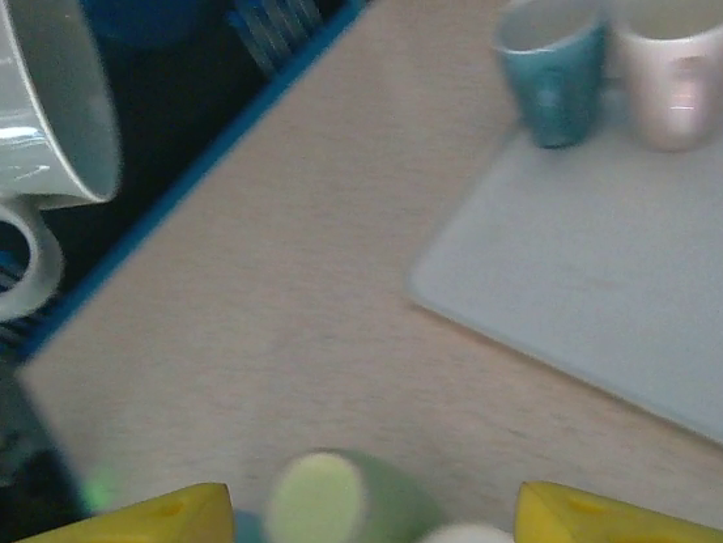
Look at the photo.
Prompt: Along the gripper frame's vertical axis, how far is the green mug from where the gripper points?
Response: Down: 11.4cm

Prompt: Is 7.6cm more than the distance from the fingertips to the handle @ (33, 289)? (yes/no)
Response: No

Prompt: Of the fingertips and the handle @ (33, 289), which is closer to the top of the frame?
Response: The handle @ (33, 289)

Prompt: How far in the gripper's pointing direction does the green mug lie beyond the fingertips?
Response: About 10.4cm

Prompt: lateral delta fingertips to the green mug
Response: Left: 1.0cm

